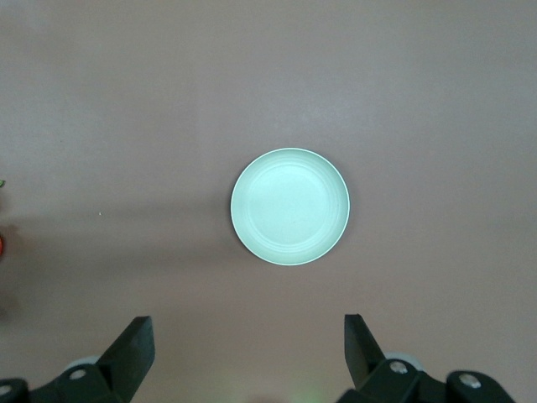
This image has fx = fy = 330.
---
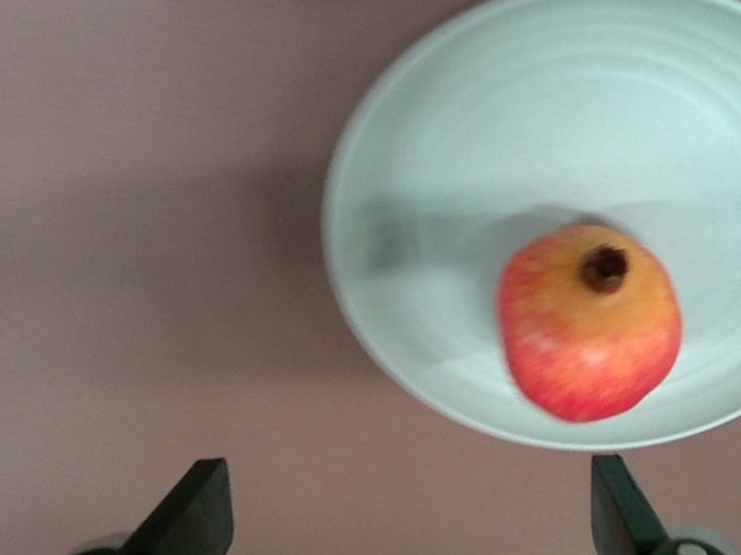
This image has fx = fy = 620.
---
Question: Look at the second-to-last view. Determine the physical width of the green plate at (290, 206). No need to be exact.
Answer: The estimated width of the green plate at (290, 206) is 22cm.

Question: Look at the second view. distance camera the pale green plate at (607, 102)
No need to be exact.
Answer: The pale green plate at (607, 102) appears at a camera distance of 24cm.

